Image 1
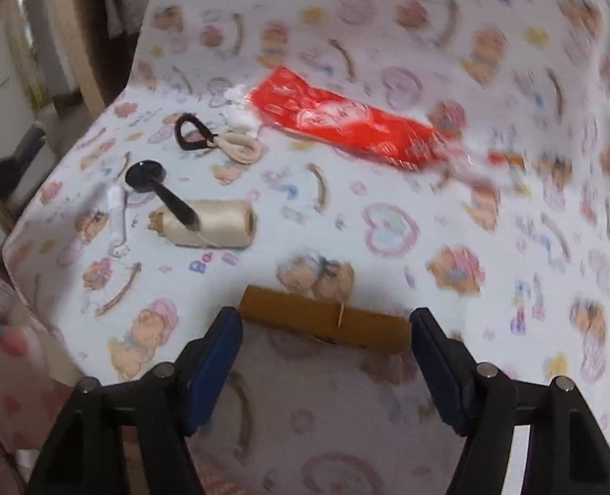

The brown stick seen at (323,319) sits 0.112 m from the camera.
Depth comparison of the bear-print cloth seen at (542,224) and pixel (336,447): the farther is the bear-print cloth seen at (542,224).
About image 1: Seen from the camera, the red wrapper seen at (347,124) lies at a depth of 0.191 m.
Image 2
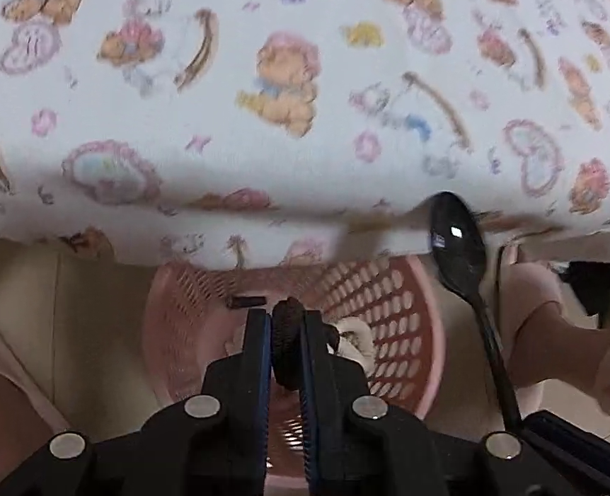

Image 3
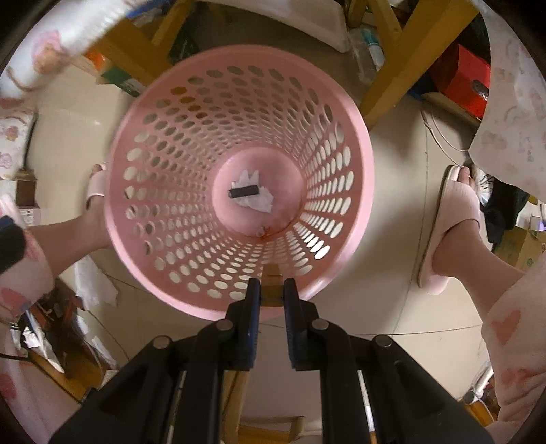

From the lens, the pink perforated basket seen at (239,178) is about 0.358 m away.
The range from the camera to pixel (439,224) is 0.309 m.
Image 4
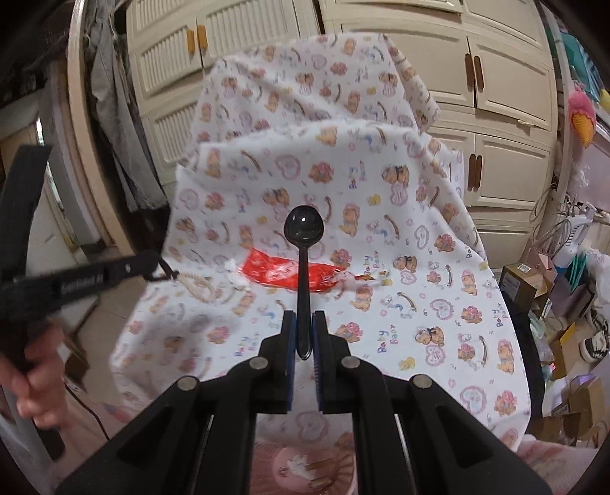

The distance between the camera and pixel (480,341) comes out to 0.207 m.
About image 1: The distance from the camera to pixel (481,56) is 0.144 m.
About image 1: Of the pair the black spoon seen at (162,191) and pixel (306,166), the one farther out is pixel (306,166).
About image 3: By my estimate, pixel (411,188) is 0.330 m from the camera.
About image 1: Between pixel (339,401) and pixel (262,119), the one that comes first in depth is pixel (339,401).
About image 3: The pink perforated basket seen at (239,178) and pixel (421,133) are 0.385 m apart.
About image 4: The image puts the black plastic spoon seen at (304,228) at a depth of 0.171 m.
